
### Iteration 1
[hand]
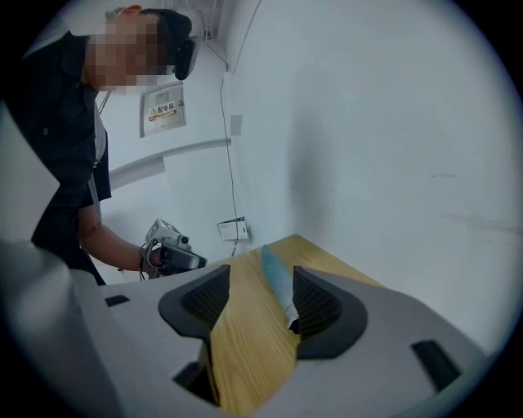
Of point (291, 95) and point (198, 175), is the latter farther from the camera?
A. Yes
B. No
A. Yes
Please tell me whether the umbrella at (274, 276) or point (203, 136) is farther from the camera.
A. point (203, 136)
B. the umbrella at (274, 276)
A. point (203, 136)
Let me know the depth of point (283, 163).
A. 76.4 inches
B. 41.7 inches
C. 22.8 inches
C. 22.8 inches
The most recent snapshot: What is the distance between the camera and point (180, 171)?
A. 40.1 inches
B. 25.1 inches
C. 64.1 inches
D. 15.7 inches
A. 40.1 inches

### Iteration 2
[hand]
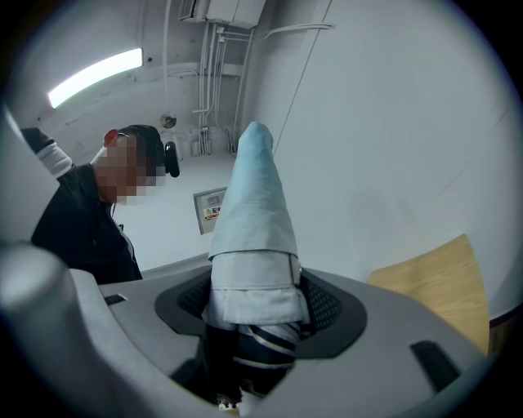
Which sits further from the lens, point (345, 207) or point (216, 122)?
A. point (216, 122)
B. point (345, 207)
A. point (216, 122)
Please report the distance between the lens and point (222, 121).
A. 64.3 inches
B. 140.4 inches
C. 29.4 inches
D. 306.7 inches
A. 64.3 inches
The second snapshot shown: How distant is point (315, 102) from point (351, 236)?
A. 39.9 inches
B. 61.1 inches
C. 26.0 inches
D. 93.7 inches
A. 39.9 inches
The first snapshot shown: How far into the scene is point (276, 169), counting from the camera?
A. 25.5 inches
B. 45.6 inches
A. 25.5 inches
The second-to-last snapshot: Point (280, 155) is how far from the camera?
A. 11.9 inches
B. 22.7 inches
B. 22.7 inches
